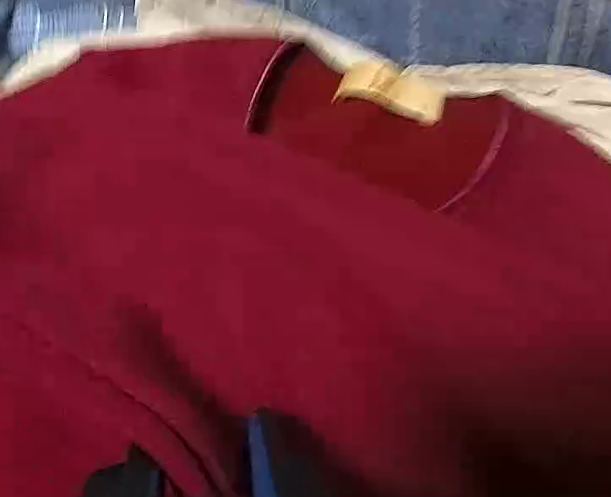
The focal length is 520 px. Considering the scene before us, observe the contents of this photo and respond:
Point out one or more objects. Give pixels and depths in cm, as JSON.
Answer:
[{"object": "red garment", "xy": [156, 217], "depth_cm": 14.9}]

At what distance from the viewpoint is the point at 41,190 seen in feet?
0.507

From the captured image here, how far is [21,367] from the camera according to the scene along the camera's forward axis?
12.7 cm

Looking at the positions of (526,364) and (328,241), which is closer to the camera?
(526,364)

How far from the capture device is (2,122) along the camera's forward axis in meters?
0.175

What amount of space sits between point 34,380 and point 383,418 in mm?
94

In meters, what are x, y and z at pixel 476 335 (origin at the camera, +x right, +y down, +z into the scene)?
(0.042, 0.020, 0.121)

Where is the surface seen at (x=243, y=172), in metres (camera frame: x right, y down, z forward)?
(-0.019, -0.024, 0.163)

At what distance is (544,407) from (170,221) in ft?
0.374

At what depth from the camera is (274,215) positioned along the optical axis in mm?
152

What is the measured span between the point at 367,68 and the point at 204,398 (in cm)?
16.1

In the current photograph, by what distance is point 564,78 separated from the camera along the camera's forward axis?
0.211 m

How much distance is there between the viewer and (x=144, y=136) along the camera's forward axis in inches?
6.83

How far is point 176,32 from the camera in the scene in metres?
0.266

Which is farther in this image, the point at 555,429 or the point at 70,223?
the point at 70,223

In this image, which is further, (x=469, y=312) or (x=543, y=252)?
(x=543, y=252)

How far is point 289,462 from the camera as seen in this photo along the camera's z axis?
0.092 meters

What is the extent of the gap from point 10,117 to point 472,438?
0.193m
